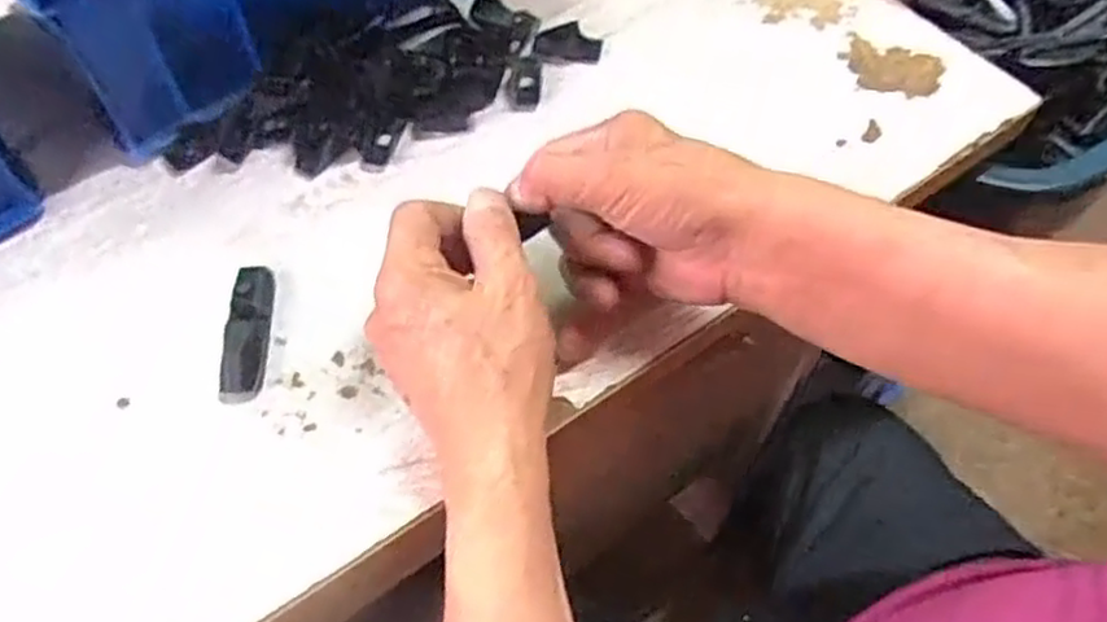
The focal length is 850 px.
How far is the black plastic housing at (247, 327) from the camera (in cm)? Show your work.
Endpoints: (254, 266), (238, 404)
True span ~ 7.0 cm
Span in the image = sqrt((254 - 238)**2 + (404 - 266)**2) = 139 px
Distance from the camera = focal length * true span / span in the image = 850 * 7.0 / 139 = 42.8 cm
